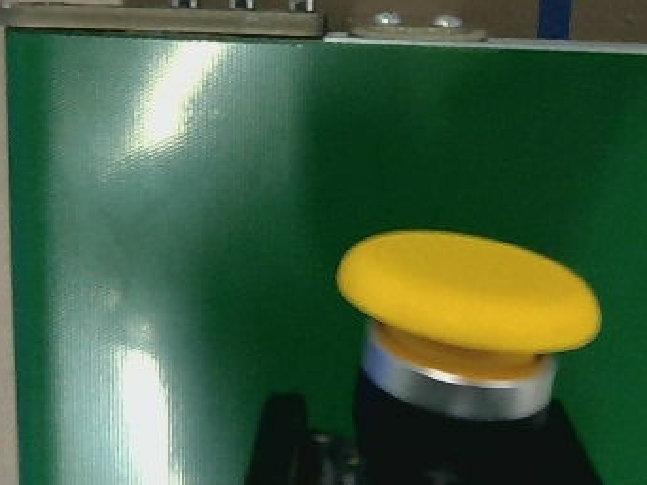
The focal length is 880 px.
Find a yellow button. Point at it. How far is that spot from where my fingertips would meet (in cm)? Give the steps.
Where the fingertips would meet: pixel (424, 447), depth: about 16.0 cm
Yellow button: pixel (447, 288), depth: about 14.0 cm
Ahead = object depth - fingertip depth = 14.0 - 16.0 = -2.0 cm
Right of the fingertips: about 0.2 cm
Down from the fingertips: about -3.3 cm
Distance = sqrt(ahead^2 + right^2 + down^2) = sqrt((-2.0)^2 + 0.2^2 + (-3.3)^2) = 3.9 cm
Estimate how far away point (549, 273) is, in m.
0.147
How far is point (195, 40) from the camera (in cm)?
21.0
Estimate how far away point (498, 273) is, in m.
0.146
